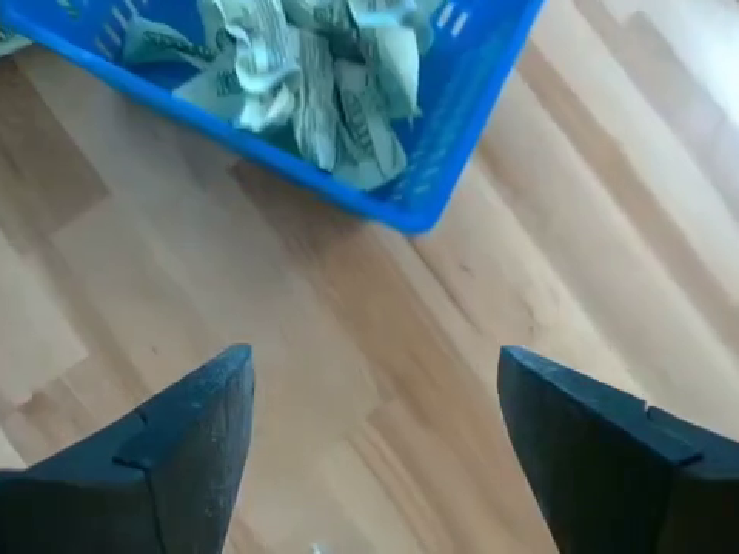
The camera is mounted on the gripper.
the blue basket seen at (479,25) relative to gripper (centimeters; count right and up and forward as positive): 4.7, 8.1, 12.6
